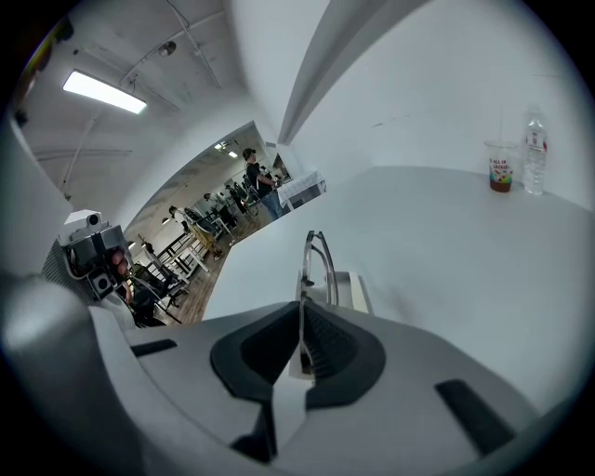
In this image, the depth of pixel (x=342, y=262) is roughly 0.292 m.
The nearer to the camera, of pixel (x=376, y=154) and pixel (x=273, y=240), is pixel (x=273, y=240).
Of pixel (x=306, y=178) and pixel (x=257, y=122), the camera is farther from pixel (x=257, y=122).
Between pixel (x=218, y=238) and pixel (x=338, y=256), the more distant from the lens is pixel (x=218, y=238).
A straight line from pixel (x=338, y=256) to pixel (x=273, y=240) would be 0.313 m long.
